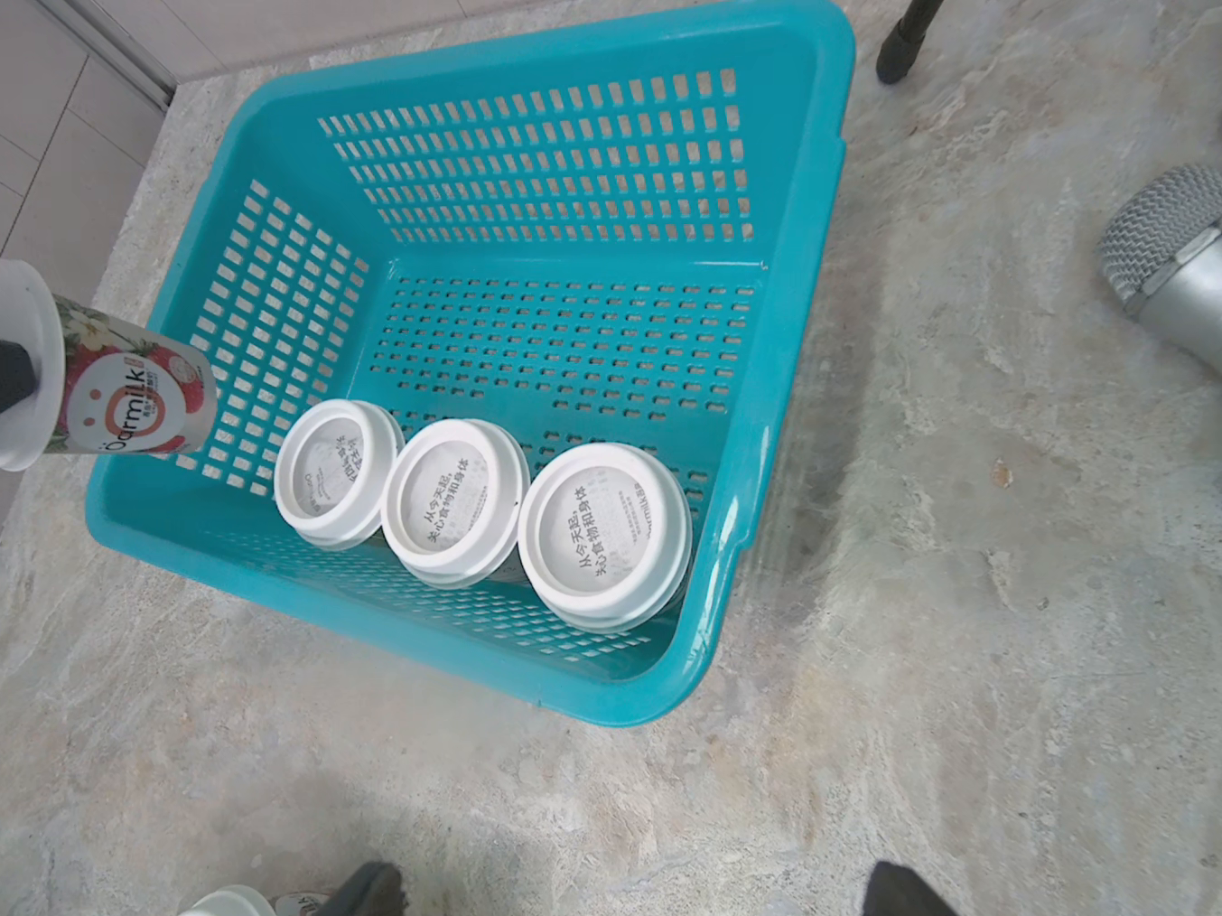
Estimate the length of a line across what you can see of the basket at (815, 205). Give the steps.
True size ≈ 26.4 cm
Opposite edges: (374, 643), (597, 23)
Apparent size = √((597 − 374)² + (643 − 23)²) = 659 px
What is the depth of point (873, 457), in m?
0.29
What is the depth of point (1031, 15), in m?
0.31
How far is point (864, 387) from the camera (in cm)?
29.6
